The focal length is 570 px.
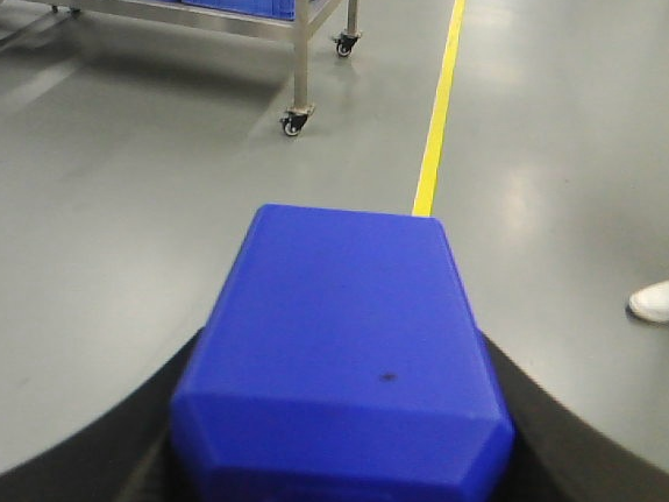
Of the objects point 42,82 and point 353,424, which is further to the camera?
point 42,82

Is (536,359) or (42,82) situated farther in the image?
(42,82)

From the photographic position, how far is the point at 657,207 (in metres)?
1.842

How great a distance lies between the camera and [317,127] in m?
2.103

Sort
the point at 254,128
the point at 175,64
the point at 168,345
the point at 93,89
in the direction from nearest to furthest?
the point at 168,345, the point at 254,128, the point at 93,89, the point at 175,64

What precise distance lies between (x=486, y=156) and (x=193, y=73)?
1.245 m

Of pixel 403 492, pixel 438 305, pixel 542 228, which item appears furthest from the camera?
pixel 542 228

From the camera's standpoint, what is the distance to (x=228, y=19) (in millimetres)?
1855

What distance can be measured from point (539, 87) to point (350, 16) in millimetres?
869

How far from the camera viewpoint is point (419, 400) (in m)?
0.080

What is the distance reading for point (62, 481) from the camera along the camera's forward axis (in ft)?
0.243

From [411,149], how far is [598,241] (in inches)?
26.98

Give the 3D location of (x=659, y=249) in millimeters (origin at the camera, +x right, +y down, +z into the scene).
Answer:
(951, -4, 1692)

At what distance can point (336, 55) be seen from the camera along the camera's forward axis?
8.470 ft

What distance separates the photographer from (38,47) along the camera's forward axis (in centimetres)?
250.6

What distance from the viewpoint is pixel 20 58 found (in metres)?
2.408

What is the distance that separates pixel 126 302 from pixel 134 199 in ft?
1.370

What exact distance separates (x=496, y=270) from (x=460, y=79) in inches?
46.11

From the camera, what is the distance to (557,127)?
2.190 meters

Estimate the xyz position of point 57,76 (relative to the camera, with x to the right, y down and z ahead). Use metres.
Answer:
(-1.108, -0.701, 2.307)

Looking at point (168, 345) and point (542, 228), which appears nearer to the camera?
point (168, 345)

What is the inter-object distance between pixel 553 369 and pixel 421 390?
4.594ft

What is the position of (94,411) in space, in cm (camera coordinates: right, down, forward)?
(-49.4, 33.1, 122.0)
